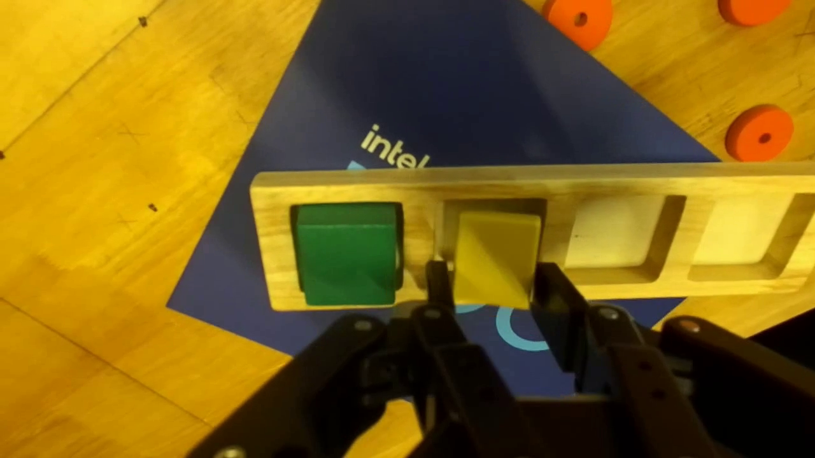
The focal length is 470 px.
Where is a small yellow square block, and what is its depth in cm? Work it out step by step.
Pixel: (499, 236)
Edges: (454, 255), (535, 262)
Span in pixels = √((535 - 454)² + (262 - 255)²) = 81 px
Real span ≈ 2.8 cm
Distance = focal length × real span / span in pixels = 470 × 2.8 / 81 = 16.2 cm
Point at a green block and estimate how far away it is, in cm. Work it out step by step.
Pixel: (346, 240)
Edges: (296, 256), (396, 252)
Span in pixels = √((396 - 296)² + (256 - 252)²) = 100 px
Real span ≈ 3.3 cm
Distance = focal length × real span / span in pixels = 470 × 3.3 / 100 = 15.5 cm
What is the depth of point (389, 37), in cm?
14.5
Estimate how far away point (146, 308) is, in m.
0.35
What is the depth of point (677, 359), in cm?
11.7
